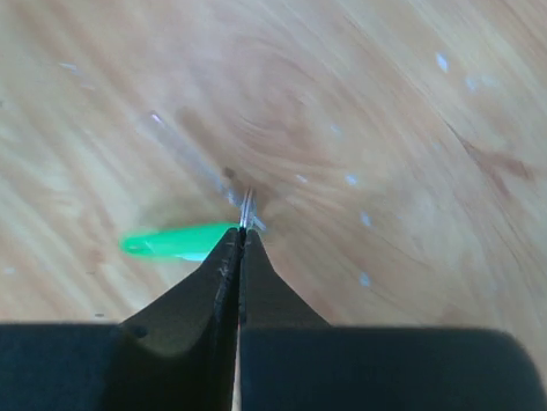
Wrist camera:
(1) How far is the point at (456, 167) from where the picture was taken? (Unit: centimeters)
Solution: It's 15.6 centimeters away.
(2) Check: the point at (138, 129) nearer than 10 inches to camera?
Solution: Yes.
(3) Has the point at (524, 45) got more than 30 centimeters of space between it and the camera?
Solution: No.
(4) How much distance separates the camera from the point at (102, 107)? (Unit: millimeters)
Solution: Estimated at 173 millimeters.
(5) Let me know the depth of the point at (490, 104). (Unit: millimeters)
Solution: The camera is 150 millimeters from the point at (490, 104).
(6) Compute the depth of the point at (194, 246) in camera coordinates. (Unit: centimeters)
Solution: The depth is 17.7 centimeters.
